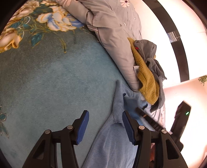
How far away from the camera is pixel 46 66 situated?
0.14 meters

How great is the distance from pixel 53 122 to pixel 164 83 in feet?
6.79

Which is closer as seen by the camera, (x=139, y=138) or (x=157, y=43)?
(x=139, y=138)

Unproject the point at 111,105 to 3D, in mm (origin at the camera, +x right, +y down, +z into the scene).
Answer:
(23, 49, 247)

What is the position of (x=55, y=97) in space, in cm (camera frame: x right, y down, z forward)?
(-10.2, 1.6, 14.4)

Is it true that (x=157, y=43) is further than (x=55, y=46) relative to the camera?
Yes

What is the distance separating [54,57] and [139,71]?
294 mm

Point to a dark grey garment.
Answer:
(151, 55)

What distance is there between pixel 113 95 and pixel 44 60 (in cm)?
23.1

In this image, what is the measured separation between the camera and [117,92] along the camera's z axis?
25.8 cm

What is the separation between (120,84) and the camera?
0.28m

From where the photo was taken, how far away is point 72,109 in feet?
0.53

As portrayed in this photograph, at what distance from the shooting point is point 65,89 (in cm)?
16.2

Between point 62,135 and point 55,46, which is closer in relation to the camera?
point 62,135

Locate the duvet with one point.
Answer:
(112, 36)

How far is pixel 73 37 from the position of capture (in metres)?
0.20

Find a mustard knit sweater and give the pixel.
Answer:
(146, 76)

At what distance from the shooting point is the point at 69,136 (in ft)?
0.20

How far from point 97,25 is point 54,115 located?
0.30 metres

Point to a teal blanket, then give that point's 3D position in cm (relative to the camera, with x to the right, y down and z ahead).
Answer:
[54, 82], at (-10.9, -1.5, 14.9)

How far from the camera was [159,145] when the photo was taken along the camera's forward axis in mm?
52
